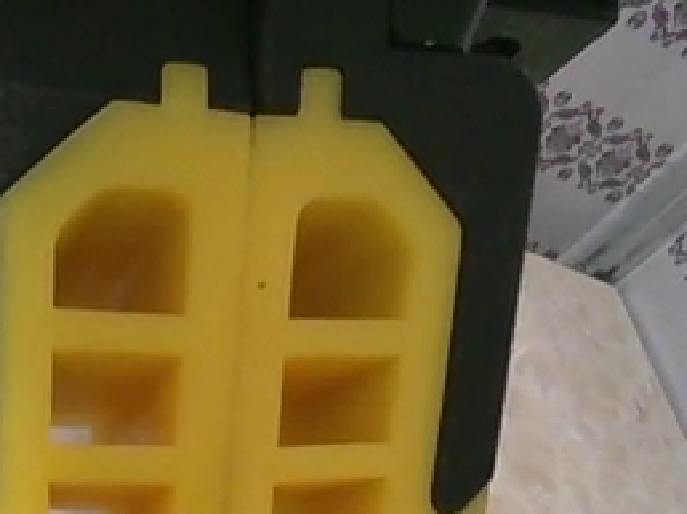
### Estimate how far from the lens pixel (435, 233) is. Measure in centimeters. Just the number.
9.2

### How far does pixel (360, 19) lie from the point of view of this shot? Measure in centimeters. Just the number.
8.9

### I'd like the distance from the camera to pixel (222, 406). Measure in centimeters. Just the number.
8.5

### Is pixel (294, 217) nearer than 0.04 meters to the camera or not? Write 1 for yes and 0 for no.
0

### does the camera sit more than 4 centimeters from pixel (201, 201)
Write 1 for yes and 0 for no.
1

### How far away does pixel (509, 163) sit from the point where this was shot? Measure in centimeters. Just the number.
9.4

